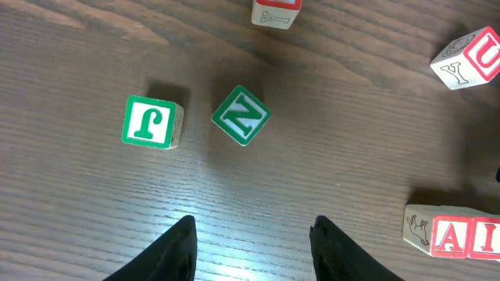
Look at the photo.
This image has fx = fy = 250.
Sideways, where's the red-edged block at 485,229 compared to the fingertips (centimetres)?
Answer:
right by 17.0
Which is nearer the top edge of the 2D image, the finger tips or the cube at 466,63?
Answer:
the cube at 466,63
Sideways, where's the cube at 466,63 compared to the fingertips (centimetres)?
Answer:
right by 15.5
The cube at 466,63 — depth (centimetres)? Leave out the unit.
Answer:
18.1
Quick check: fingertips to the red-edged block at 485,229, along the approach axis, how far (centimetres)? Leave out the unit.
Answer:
6.5
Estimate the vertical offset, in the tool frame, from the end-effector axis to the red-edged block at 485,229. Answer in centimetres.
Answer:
down by 6.6
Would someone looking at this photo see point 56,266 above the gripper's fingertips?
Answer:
no
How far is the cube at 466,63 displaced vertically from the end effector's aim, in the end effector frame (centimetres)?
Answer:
up by 4.3
